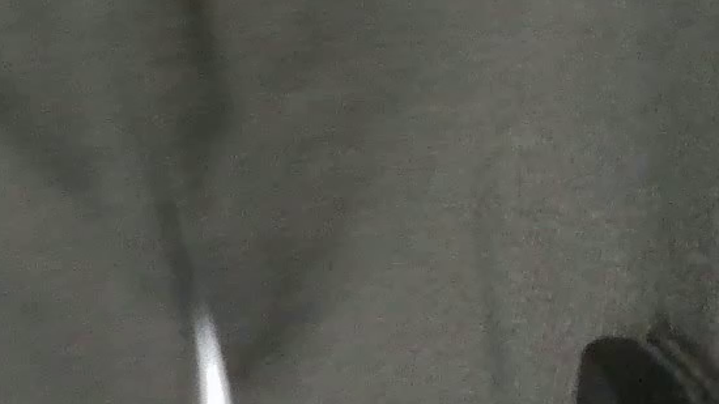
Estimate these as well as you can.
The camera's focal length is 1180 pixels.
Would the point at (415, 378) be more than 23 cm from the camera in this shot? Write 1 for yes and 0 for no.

0

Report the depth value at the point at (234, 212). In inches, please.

6.7 in or so.

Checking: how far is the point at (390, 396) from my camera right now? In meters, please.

I'd estimate 0.170 m.

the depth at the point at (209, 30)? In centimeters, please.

About 16.3 cm.

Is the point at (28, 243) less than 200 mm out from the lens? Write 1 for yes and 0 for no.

1

